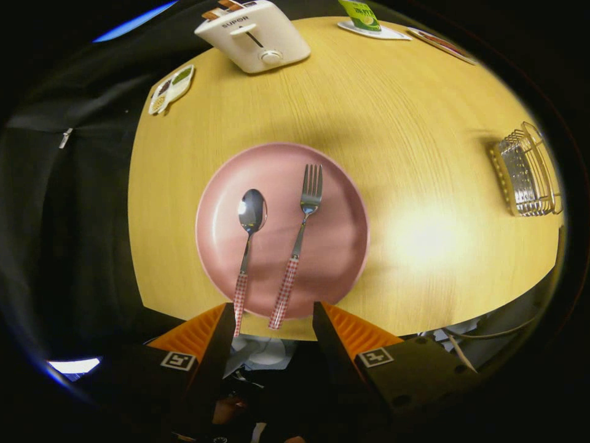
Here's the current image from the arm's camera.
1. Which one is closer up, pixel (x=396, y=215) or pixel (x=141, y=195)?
Pixel (x=396, y=215), I think.
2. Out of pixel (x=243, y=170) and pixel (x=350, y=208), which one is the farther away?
I think pixel (x=243, y=170).
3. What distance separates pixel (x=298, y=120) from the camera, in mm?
232 mm.
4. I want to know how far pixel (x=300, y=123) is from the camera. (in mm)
231 mm, roughly.
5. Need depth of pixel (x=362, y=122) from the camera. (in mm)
The depth is 205 mm.
